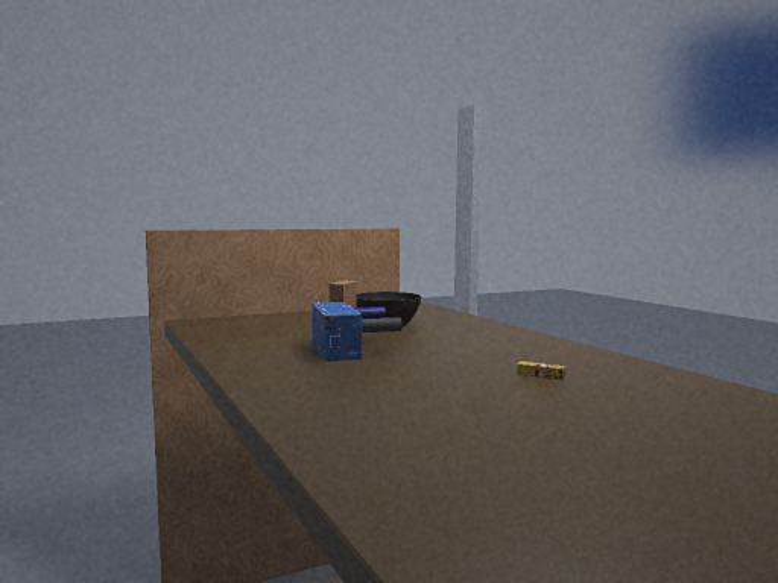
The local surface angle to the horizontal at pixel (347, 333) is 90 deg.
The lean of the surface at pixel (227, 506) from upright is 0 deg.
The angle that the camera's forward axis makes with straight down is 83 deg.
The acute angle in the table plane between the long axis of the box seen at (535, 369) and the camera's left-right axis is 27 deg.
